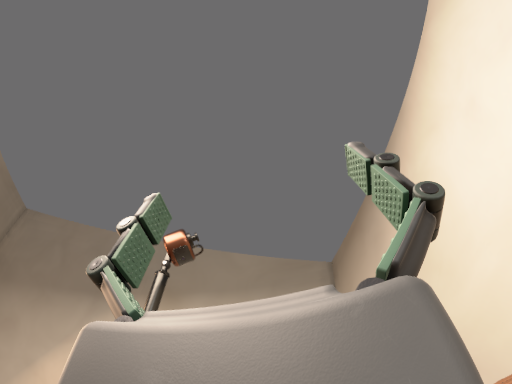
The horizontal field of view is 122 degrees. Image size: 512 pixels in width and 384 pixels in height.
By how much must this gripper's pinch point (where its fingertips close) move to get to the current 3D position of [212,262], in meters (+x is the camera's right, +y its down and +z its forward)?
(-0.296, 0.490, 1.415)

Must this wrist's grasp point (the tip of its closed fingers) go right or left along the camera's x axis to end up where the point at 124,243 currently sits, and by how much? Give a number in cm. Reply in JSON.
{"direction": "left", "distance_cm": 7.1}

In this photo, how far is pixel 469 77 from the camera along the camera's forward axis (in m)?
0.499

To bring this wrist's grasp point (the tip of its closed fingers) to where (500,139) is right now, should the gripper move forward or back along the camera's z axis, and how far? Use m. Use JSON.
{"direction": "forward", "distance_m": 0.231}

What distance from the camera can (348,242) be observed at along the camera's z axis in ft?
4.727

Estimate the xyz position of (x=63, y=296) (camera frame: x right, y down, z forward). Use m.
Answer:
(-1.289, 0.700, 1.140)

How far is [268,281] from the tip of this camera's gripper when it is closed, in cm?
147.5

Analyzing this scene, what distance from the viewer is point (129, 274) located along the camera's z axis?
115mm

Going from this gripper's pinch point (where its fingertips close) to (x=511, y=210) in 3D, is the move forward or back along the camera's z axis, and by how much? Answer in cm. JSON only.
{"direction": "forward", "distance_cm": 18.8}

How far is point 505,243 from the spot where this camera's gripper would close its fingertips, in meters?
0.679

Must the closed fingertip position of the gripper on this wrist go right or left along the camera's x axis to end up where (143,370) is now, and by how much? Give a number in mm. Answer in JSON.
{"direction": "left", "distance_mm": 20}

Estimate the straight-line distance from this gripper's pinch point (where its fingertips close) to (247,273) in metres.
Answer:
1.486

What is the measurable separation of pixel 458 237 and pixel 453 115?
0.410 meters

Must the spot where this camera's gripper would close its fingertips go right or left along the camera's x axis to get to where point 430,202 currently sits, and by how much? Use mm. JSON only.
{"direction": "right", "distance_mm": 75}

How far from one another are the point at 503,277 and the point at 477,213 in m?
0.208

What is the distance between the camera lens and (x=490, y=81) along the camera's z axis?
16.16 inches

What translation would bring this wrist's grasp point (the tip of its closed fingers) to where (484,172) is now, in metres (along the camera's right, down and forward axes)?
(0.658, -0.050, 0.297)

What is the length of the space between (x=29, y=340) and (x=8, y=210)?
129.9cm

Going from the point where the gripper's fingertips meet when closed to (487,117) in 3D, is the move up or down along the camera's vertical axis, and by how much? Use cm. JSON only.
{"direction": "up", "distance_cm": 21.1}

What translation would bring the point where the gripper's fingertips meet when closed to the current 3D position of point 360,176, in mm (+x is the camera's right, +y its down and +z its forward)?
(69, -3, -28)
